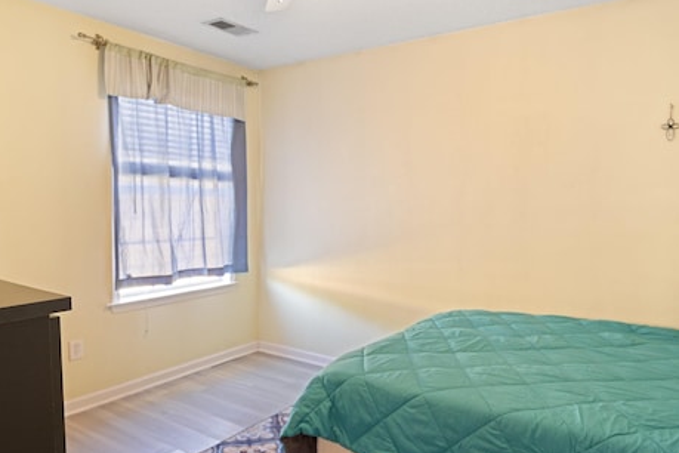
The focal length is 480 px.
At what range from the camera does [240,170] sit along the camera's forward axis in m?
4.07

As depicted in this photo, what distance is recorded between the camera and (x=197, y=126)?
3.74 meters

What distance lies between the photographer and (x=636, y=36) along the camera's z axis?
2455 mm

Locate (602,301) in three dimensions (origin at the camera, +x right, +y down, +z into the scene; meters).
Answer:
(1.52, 0.43, 2.64)

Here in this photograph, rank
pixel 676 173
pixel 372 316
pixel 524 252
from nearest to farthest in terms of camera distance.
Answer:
pixel 676 173, pixel 524 252, pixel 372 316

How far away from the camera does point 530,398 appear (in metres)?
1.62

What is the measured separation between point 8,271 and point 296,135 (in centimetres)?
209

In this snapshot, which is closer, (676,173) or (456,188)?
(676,173)

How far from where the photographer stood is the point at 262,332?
429 centimetres

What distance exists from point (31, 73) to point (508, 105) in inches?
110

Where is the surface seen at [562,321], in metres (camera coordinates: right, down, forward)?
(1.24, 0.53, 2.56)

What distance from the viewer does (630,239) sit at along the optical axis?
2525 millimetres

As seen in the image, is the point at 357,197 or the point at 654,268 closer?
the point at 654,268

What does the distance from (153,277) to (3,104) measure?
4.40 feet

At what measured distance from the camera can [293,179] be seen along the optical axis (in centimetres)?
401

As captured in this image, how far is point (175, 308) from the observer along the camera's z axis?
3.70 metres

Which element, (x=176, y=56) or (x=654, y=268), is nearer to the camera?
(x=654, y=268)

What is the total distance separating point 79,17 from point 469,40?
7.92 feet

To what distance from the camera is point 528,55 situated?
2.81 meters

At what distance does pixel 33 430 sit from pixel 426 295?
8.95ft

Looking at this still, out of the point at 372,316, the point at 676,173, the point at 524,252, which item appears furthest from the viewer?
the point at 372,316

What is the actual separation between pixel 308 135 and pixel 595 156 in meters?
2.16

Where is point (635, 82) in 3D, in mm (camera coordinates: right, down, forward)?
(1622, -791, 2468)
